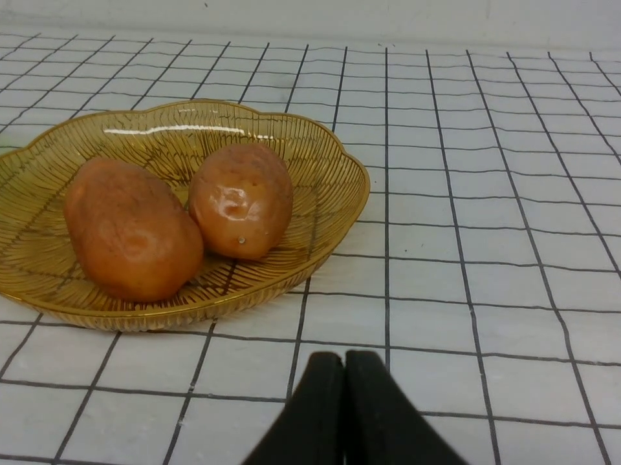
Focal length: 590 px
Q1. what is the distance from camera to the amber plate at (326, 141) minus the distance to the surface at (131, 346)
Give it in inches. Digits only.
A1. 4.7

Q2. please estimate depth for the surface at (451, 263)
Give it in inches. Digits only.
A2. 14.7

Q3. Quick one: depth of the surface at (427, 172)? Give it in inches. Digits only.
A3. 18.5

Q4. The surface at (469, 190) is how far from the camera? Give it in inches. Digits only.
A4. 17.6

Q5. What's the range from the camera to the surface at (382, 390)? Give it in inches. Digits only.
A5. 3.8

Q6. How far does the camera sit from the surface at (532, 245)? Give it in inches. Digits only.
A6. 15.4

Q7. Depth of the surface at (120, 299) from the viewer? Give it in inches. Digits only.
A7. 13.3

